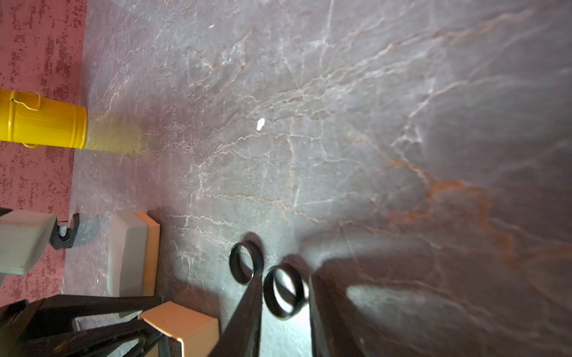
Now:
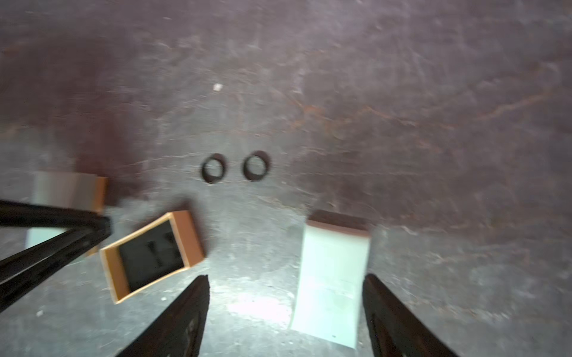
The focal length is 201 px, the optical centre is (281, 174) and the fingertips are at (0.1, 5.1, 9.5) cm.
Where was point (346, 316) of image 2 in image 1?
out of view
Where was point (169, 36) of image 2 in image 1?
[213, 51]
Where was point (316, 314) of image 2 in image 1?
out of view
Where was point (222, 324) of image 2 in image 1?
out of view
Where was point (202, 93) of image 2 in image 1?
[242, 134]
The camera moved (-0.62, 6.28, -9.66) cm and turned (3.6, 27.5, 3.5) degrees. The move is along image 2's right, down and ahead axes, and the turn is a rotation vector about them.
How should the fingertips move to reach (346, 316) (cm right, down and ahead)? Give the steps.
Match in image 1: out of view, so can't triangulate
Estimated depth ≈ 15.2 cm
Right of the camera ≈ 4.9 cm
Down from the camera ≈ 10.0 cm
From the fingertips = (right, down, depth) - fingertips = (4.9, 10.0, 15.2) - (0.1, 5.1, 9.5) = (4.8, 4.9, 5.7) cm
Would closing now pinch that exact spot? no
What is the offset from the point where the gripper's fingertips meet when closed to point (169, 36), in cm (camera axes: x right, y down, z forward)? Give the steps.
Match in image 1: (213, 51)
Lens distortion: small
Corrected for the turn = (213, 51) rotated by (-3.6, -27.5, -3.5) degrees = (67, 36)
Shift in x = 67 - 169 = -102 px
Pixels from centre = 67 - 281 = -214 px
Depth = (focal length × move right - pixels from centre × move ahead) / shift = (201 × (-0.62) - (-214) × (-9.66)) / (-102) = (-124.62 - 2067.24) / (-102) = -2191.86 / (-102) = 21.5 cm
Right of the camera ≈ -12.0 cm
Down from the camera ≈ -13.8 cm
From the fingertips = (right, down, depth) - fingertips = (-12.0, -13.8, 21.5) - (0.1, 5.1, 9.5) = (-12.1, -18.9, 12.0) cm
Would closing now pinch that exact spot? no
